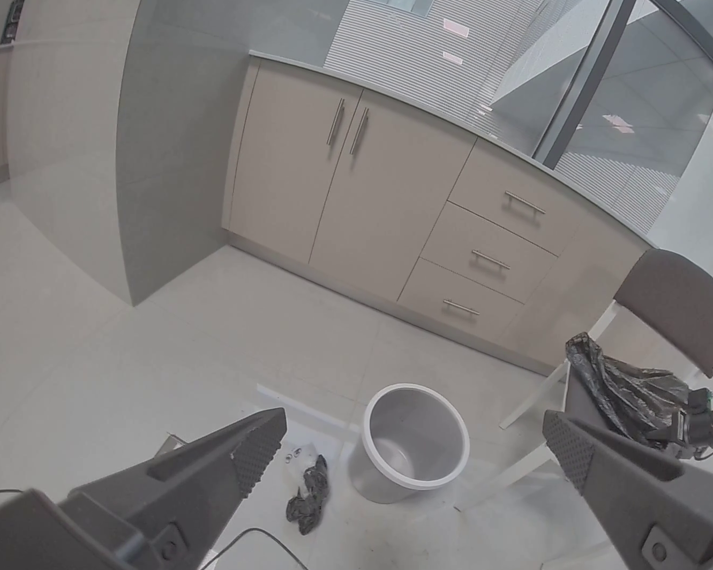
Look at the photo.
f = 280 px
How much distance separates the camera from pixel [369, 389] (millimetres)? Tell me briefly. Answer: The camera is 854 mm from pixel [369, 389].
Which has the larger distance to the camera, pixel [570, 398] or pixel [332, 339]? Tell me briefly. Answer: Looks like pixel [332, 339].
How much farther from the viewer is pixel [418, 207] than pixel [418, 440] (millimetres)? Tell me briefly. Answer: Just about 217 mm.
